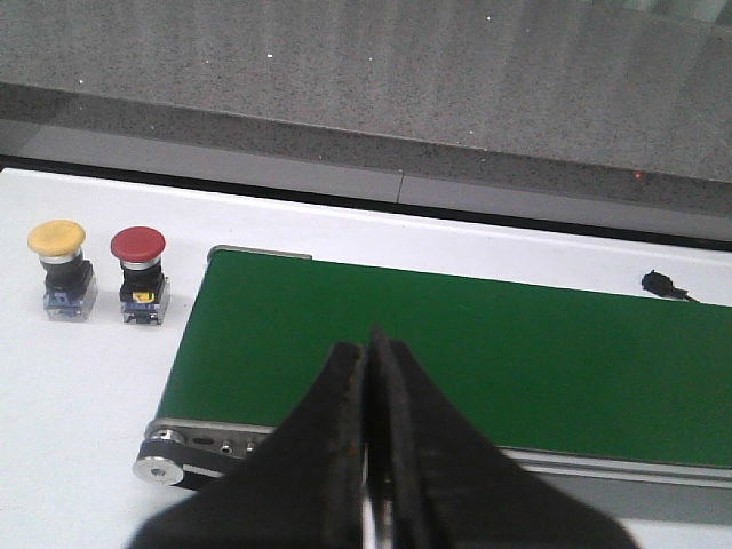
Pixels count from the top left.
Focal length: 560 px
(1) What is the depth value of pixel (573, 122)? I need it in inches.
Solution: 24.9 inches.
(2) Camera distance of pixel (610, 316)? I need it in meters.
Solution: 0.440 meters.
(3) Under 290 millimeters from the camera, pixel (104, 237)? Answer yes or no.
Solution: No.
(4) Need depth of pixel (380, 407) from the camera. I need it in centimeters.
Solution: 10.6 centimeters.
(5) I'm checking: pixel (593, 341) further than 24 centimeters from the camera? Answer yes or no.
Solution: Yes.
